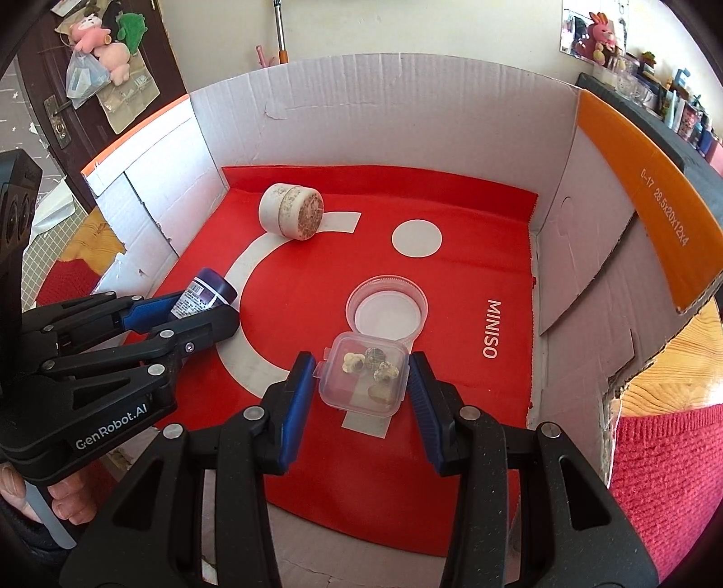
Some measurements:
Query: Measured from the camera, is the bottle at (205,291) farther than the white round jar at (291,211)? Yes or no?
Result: No.
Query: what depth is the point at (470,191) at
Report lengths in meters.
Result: 0.168 m.
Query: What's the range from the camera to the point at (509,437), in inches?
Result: 2.6 in.
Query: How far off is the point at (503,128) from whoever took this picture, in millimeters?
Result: 125 mm.
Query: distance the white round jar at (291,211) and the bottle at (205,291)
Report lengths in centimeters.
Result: 6.9 cm.
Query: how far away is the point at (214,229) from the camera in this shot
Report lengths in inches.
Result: 8.2 in.
